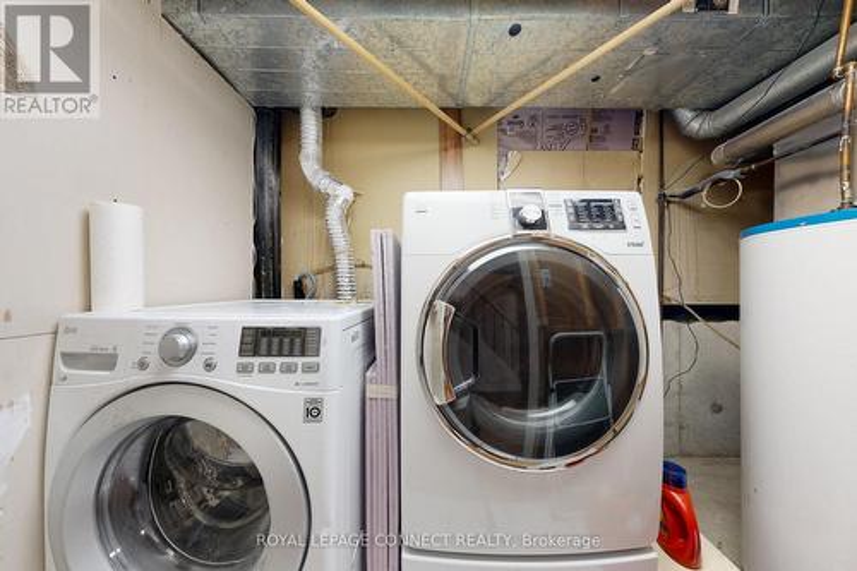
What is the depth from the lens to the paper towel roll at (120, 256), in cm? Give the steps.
Edges: (115, 200), (118, 309)
True span across the line of sight ~ 29.6 cm
Span in pixels = sqrt((118 - 115)**2 + (309 - 200)**2) = 109 px
Focal length ~ 360 px
Distance from the camera = focal length * true span / span in pixels = 360 * 29.6 / 109 = 97.8 cm
